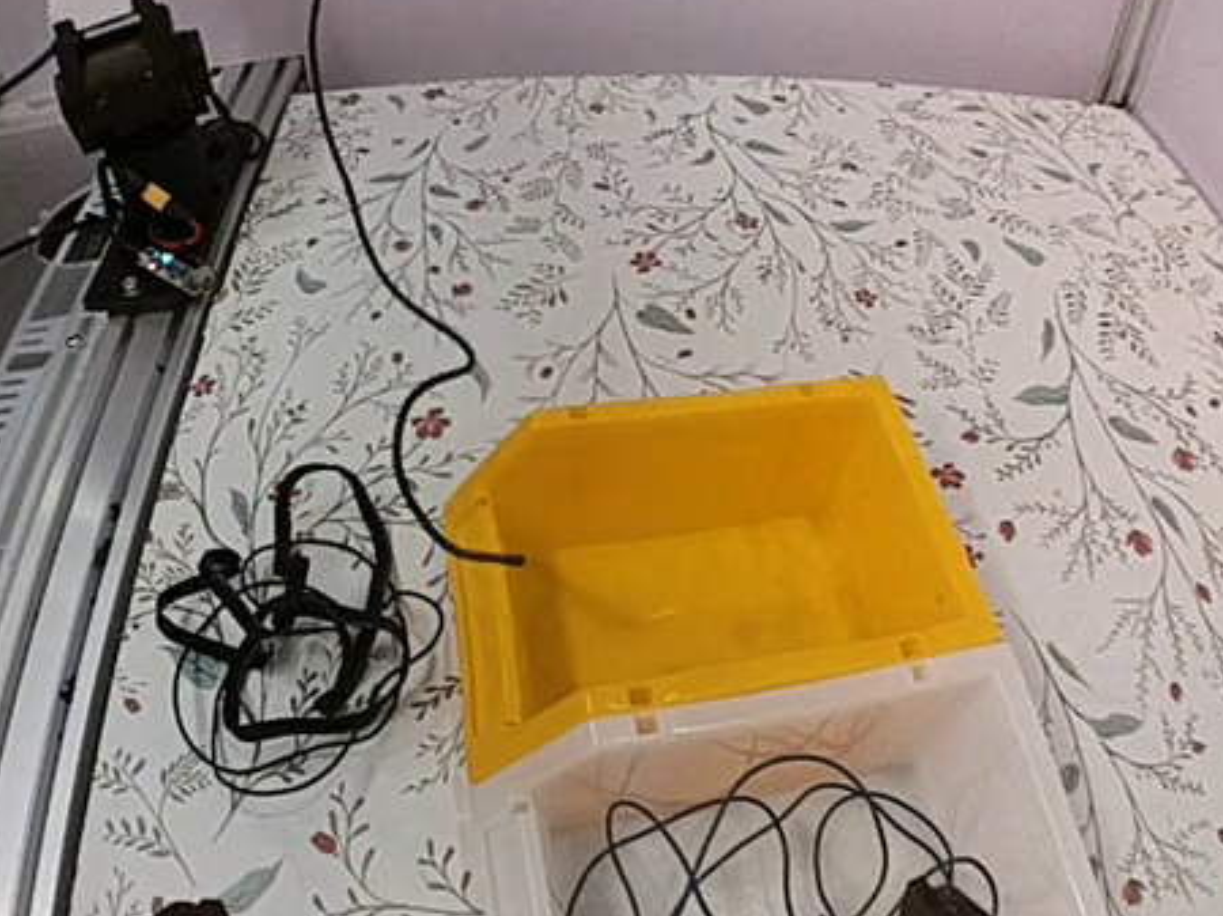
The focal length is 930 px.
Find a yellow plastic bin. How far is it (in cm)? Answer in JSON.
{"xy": [727, 544], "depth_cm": 39.1}
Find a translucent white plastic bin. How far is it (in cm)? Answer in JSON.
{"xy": [938, 735], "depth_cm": 30.2}
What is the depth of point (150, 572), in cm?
39.2
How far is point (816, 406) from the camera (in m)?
0.345
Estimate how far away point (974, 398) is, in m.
0.445
